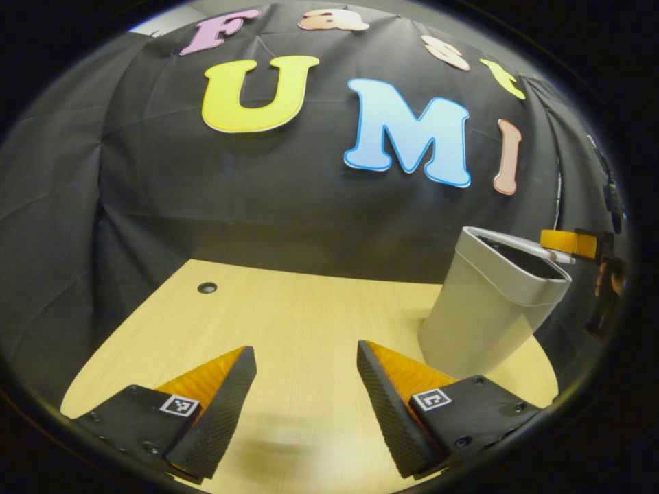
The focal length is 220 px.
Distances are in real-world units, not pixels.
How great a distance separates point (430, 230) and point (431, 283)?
23.1cm

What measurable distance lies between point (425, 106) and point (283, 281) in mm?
747

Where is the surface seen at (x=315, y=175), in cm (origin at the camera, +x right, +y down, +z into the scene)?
(-3.3, -21.4, 54.9)

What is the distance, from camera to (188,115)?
16.84 inches

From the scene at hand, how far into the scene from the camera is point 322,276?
706 millimetres

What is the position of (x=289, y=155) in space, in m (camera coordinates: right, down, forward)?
(-0.098, -0.273, 0.521)

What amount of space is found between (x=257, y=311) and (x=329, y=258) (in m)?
0.27

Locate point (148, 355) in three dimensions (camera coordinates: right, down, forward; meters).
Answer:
(-0.370, 0.262, 0.287)

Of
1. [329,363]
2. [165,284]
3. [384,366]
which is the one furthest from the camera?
[165,284]

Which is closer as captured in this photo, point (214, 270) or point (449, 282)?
point (449, 282)

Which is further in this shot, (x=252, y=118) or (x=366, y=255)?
(x=366, y=255)

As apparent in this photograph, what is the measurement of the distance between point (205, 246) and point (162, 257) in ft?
0.68

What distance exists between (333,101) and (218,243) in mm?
579

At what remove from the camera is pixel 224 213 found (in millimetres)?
577

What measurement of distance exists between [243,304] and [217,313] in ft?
0.25

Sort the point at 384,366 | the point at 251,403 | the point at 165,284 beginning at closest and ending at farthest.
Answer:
1. the point at 384,366
2. the point at 251,403
3. the point at 165,284

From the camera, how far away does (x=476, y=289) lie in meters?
0.31

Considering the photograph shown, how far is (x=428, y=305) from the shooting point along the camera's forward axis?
2.071 feet

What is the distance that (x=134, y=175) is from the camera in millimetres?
479

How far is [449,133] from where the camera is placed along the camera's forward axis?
1.646ft

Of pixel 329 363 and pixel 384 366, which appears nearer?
pixel 384 366

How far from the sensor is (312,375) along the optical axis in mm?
361

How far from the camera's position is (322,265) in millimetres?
669
